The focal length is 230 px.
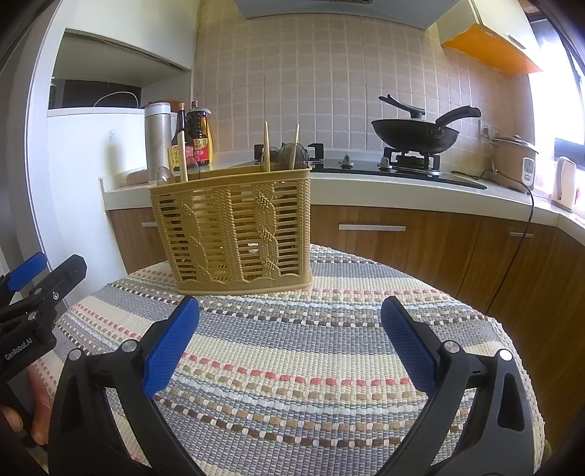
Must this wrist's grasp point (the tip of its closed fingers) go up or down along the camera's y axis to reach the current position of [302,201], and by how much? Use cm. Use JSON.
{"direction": "up", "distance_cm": 7.5}

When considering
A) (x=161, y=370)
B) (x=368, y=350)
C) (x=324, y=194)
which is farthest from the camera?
(x=324, y=194)

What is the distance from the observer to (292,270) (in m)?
0.272

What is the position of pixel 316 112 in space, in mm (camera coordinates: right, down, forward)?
(108, -546, 872)

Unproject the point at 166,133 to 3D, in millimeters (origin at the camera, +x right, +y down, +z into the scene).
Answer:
(-305, -257, 446)

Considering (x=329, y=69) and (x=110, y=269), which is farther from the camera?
(x=329, y=69)

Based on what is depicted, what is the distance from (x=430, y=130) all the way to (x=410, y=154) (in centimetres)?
16.7

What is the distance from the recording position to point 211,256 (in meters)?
0.251

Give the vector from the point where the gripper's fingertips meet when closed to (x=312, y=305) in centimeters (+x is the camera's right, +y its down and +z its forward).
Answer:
(2.3, 4.0, 12.2)

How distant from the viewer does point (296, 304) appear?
0.832 feet

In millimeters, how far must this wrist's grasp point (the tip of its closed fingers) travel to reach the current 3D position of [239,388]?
103

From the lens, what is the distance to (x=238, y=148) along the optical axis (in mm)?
964

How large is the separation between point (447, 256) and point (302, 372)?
47.6 cm

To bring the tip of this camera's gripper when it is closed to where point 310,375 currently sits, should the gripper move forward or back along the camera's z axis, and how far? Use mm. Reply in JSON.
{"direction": "forward", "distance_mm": 38}

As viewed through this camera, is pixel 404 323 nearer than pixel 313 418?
Yes

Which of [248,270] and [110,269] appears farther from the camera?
[110,269]

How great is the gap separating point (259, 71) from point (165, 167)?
2.278 ft

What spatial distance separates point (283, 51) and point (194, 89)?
46.4 centimetres

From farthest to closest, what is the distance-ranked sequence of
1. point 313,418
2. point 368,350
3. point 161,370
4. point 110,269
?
point 110,269 → point 368,350 → point 313,418 → point 161,370

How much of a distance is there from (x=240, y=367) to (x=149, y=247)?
19.52 inches

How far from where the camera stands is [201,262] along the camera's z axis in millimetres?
254

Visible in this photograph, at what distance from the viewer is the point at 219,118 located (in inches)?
35.89

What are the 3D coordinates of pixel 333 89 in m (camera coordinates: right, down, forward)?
(0.182, -0.649, 0.821)

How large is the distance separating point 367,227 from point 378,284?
18.5 cm

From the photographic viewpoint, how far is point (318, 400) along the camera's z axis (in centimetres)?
14.4

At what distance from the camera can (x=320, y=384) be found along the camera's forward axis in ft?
0.518

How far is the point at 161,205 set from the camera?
8.75 inches
